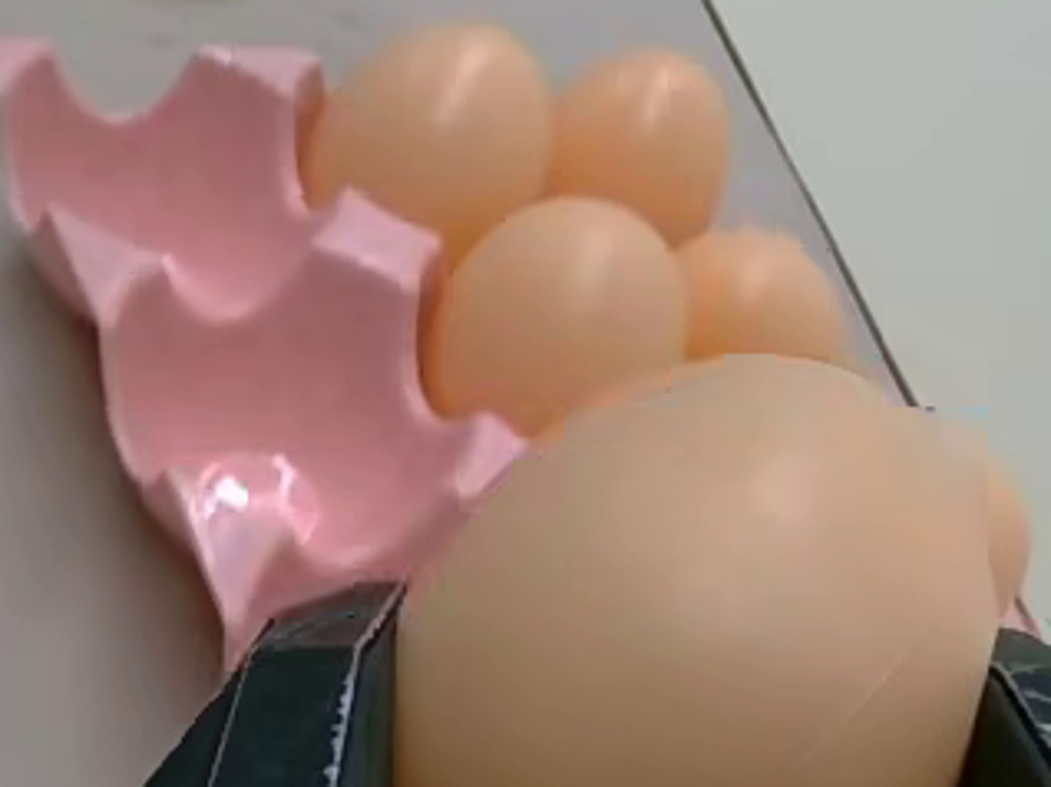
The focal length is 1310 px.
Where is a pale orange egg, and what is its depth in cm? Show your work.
Location: (437, 127)
Endpoints: (345, 85), (545, 180)
Size in the image = √((545 - 345)² + (180 - 85)²) = 221 px
Real size ≈ 3.7 cm
Depth = focal length × real size / size in the image = 1310 × 3.7 / 221 = 21.9 cm
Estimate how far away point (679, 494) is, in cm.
7.9
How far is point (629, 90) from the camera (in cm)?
23.9
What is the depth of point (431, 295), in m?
0.20
